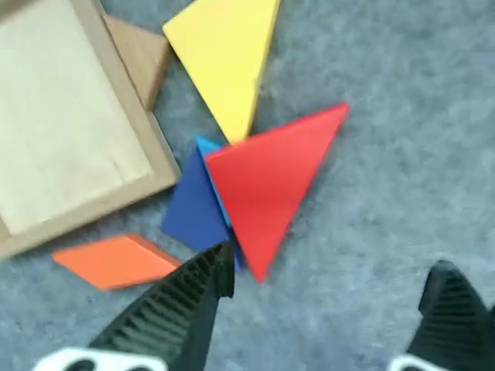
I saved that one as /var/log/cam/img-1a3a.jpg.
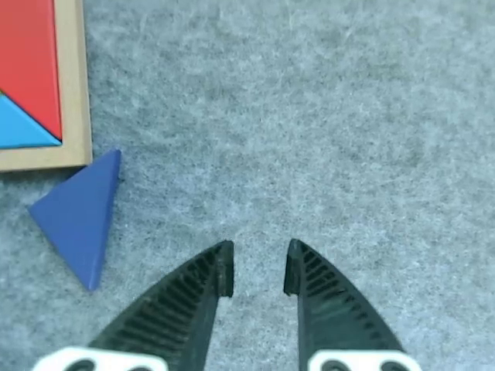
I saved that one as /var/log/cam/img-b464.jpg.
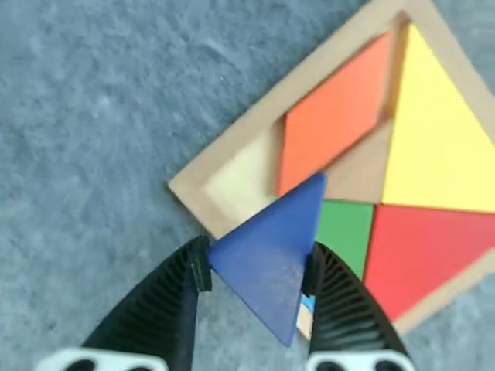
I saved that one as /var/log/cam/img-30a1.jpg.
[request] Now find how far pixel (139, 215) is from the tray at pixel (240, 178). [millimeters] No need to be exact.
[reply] 47mm.
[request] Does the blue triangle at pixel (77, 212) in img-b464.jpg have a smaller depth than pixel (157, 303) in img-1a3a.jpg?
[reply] No.
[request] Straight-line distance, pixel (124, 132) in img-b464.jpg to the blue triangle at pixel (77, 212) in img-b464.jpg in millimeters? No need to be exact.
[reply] 42mm.
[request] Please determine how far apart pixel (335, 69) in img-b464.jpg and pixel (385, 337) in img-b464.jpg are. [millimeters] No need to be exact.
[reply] 130mm.
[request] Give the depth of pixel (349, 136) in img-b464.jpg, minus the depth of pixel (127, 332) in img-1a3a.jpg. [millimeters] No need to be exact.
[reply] 90mm.
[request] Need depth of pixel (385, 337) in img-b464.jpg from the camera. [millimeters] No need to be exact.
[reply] 82mm.
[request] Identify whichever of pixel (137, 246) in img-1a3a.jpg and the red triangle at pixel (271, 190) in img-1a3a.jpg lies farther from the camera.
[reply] Pixel (137, 246) in img-1a3a.jpg.
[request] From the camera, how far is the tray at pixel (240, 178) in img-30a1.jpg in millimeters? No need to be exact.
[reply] 142mm.
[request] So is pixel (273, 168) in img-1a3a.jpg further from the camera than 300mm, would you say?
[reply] No.
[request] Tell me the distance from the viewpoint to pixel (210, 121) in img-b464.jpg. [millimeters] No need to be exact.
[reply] 168mm.
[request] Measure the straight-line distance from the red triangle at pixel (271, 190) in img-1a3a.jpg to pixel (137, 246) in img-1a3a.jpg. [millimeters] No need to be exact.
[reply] 79mm.
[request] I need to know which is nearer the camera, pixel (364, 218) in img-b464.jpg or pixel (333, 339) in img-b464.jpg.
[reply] Pixel (333, 339) in img-b464.jpg.
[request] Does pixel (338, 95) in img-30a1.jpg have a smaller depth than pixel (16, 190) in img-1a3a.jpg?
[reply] Yes.
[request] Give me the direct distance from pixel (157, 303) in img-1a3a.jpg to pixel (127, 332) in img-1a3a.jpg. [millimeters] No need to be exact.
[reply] 11mm.
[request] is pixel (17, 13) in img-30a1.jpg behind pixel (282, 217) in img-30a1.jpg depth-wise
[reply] Yes.
